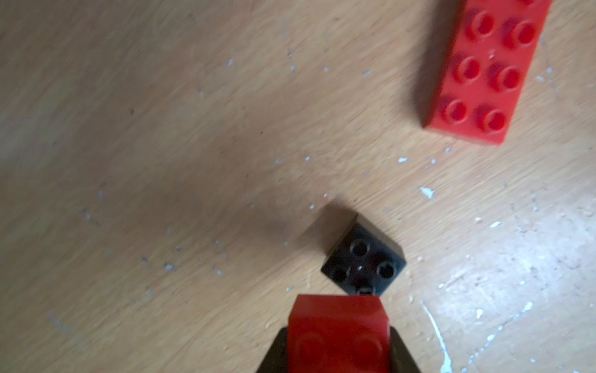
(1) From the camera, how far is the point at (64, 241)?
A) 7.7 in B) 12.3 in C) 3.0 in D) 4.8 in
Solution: A
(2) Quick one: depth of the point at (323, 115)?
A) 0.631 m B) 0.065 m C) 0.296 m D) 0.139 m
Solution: D
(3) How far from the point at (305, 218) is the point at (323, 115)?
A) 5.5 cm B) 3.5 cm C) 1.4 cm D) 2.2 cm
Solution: A
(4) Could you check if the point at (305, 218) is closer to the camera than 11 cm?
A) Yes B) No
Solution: B
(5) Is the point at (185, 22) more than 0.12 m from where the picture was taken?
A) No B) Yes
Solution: B
